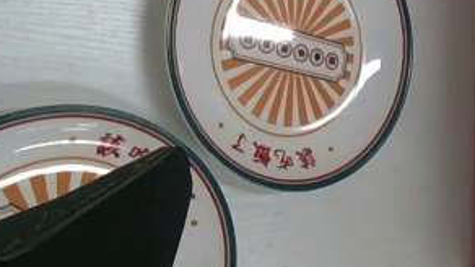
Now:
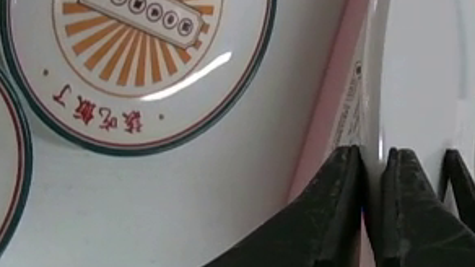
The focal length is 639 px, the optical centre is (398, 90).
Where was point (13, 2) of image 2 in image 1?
[181, 70]
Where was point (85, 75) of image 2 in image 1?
[255, 122]
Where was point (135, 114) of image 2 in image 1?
[307, 151]
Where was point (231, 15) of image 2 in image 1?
[371, 40]
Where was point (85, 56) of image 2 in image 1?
[251, 105]
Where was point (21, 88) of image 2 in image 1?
[205, 144]
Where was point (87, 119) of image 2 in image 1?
[265, 162]
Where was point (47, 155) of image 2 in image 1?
[240, 202]
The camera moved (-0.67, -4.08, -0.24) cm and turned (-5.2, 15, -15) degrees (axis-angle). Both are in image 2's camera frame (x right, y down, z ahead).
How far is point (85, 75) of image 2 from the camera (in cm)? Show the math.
In image 1: (255, 122)
Lens distortion: small
Corrected for the turn = (255, 122) rotated by (5.2, -15, 15) degrees = (69, -1)
Parallax in y = -1 - 75 = -76 px
Pixels from centre = -1 - 90 = -91 px
Depth = (focal length * move down - pixels from centre * move ahead) / parallax = (639 * (-4.08) - (-91) * (-0.24)) / (-76) = (-2607.12 - 21.84) / (-76) = -2628.96 / (-76) = 34.6 cm
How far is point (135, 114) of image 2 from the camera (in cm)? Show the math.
In image 1: (307, 151)
Lens distortion: small
Corrected for the turn = (307, 151) rotated by (5.2, -15, 15) degrees = (122, 45)
Parallax in y = 45 - 114 = -69 px
Pixels from centre = 45 - 90 = -45 px
Depth = (focal length * move down - pixels from centre * move ahead) / parallax = (639 * (-4.08) - (-45) * (-0.24)) / (-69) = (-2607.12 - 10.8) / (-69) = -2617.92 / (-69) = 37.9 cm
